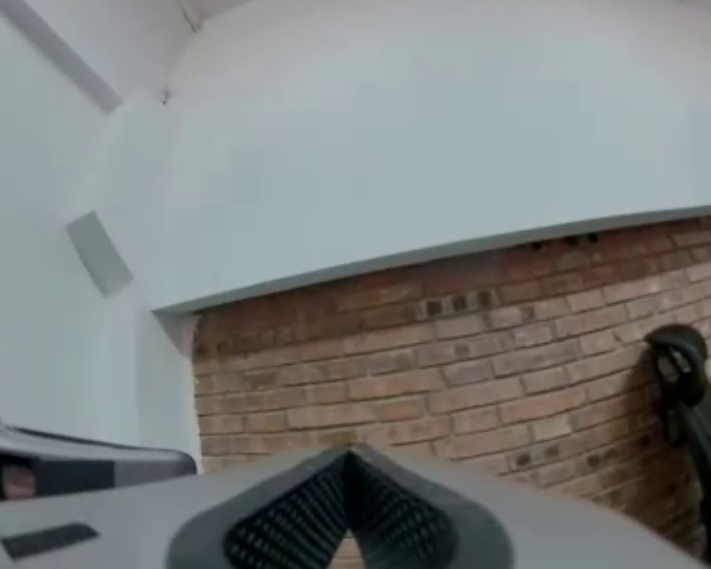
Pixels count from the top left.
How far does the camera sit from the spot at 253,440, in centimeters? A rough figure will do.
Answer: That's 71 cm.
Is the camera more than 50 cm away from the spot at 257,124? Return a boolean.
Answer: true
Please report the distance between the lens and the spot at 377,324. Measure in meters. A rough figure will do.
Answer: About 0.74 m.
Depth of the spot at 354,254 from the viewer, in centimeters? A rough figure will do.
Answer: Around 65 cm.
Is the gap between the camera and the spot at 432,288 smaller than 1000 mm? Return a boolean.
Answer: true
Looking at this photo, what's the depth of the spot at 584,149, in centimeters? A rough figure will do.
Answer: That's 62 cm.
